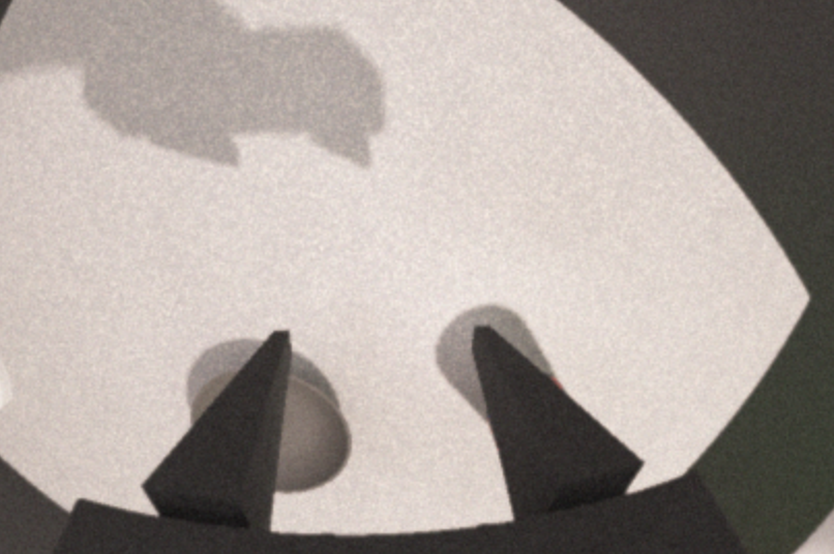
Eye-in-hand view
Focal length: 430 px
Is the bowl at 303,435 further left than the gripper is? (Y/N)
Y
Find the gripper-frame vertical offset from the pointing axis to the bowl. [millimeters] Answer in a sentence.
Relative to where the jaws point in the wrist view, the bowl is 167 millimeters down.
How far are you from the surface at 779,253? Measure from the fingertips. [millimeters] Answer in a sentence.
The gap between the jaw tips and the surface at 779,253 is about 401 millimeters.
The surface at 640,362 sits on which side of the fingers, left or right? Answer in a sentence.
Compared with the jaws, the surface at 640,362 is off to the right.
